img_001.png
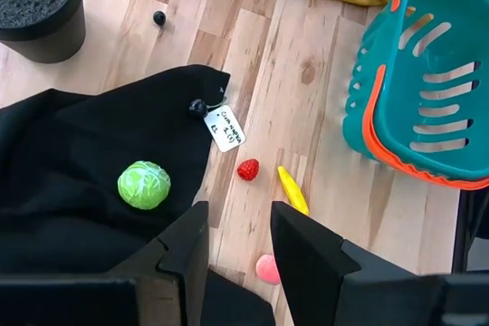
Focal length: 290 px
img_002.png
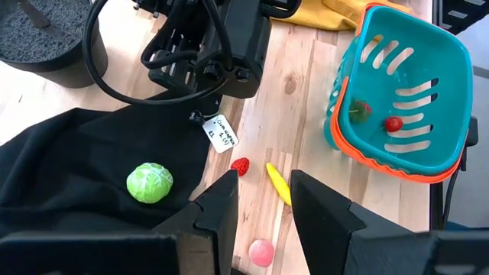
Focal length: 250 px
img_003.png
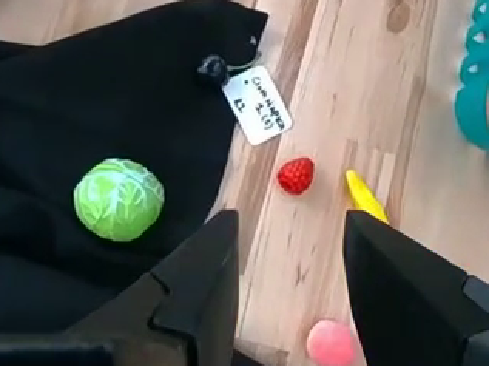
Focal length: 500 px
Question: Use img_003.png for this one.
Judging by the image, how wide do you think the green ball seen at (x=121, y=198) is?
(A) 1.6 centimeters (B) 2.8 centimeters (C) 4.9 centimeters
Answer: (C)

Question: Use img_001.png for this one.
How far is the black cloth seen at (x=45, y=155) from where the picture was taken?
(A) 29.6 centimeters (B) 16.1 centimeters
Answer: (A)

